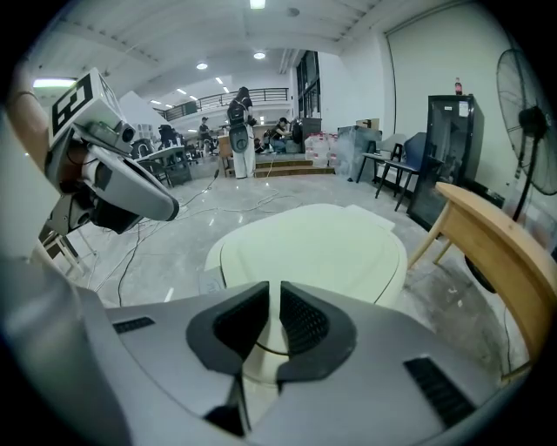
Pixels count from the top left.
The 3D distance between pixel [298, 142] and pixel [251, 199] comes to 2.3 m.
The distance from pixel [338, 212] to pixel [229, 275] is 0.2 m.
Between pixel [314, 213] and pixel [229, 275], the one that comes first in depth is pixel [229, 275].
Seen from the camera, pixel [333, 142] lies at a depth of 2.1 m.
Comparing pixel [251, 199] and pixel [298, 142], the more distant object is pixel [298, 142].
